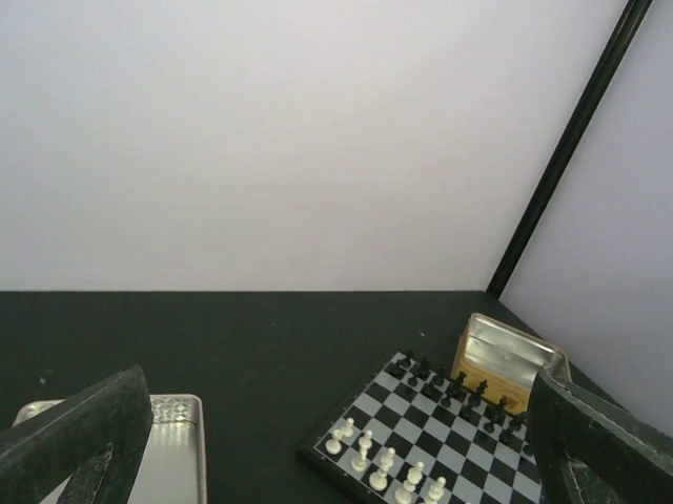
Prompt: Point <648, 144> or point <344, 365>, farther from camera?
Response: point <648, 144>

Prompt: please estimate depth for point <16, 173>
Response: approx. 56.9 centimeters

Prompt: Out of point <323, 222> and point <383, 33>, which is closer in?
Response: point <383, 33>

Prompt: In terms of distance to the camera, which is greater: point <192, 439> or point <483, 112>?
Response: point <483, 112>

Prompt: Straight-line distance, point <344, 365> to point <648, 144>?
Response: approx. 71.8 centimeters

